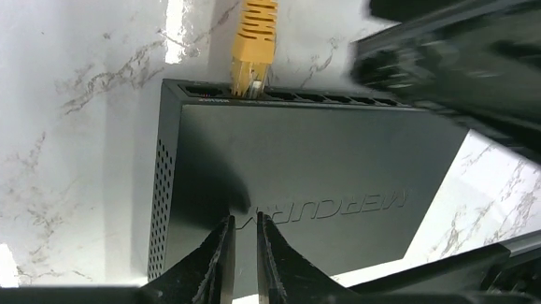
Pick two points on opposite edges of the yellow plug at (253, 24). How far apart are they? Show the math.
True size ≈ 1.3 cm
Opposite edges: (239, 24), (275, 26)
Size in pixels = √((275 − 239)² + (26 − 24)²) = 36 px
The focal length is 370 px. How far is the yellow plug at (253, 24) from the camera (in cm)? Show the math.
Distance = focal length × true size ÷ size in pixels = 370 × 1.3 ÷ 36 = 13.4 cm
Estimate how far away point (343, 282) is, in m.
0.268
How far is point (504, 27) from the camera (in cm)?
8.1
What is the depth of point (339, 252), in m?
0.198
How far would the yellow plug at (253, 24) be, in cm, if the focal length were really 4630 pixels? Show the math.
Distance = focal length × true size ÷ size in pixels = 4630 × 1.3 ÷ 36 = 167.2 cm
